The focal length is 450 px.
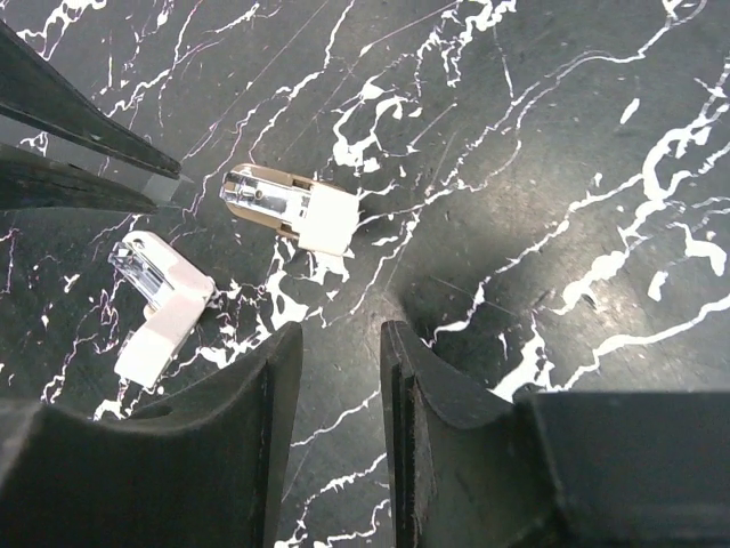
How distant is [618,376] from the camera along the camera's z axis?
180 mm

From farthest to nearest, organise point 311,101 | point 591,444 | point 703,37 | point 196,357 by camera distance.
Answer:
point 196,357 → point 311,101 → point 703,37 → point 591,444

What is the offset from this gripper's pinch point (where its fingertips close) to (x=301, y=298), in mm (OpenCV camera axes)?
(-24, -7, 75)

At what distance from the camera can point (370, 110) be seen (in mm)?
208

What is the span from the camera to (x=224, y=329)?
0.24 meters

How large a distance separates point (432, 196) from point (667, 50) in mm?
104

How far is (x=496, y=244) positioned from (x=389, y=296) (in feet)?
0.17

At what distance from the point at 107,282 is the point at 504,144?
23.3cm

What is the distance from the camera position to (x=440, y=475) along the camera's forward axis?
2.48 inches

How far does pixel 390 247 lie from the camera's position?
0.683 ft

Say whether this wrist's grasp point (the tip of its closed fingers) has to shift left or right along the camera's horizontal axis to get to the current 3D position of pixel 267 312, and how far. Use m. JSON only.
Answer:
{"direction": "left", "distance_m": 0.043}

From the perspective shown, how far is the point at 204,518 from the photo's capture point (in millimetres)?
65

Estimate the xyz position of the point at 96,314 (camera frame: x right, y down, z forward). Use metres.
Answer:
(-0.163, 0.022, 0.269)

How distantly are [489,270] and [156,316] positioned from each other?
0.14m

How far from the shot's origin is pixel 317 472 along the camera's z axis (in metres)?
0.23

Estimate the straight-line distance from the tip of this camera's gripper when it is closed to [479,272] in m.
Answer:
0.08

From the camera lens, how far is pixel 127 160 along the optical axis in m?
0.14

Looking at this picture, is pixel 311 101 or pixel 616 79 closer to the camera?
pixel 616 79

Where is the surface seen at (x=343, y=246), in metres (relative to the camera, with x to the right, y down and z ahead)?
(-0.007, -0.010, 0.146)

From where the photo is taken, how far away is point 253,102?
227 millimetres

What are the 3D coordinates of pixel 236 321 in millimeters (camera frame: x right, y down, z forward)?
(-68, 23, 237)

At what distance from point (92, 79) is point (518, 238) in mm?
256

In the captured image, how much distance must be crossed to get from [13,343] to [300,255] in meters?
0.22

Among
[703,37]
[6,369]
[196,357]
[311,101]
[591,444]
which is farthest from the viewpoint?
[6,369]

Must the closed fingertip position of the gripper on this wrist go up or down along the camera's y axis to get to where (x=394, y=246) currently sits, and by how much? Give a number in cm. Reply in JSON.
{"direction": "up", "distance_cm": 3.2}

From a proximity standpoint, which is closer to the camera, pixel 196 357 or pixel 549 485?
pixel 549 485
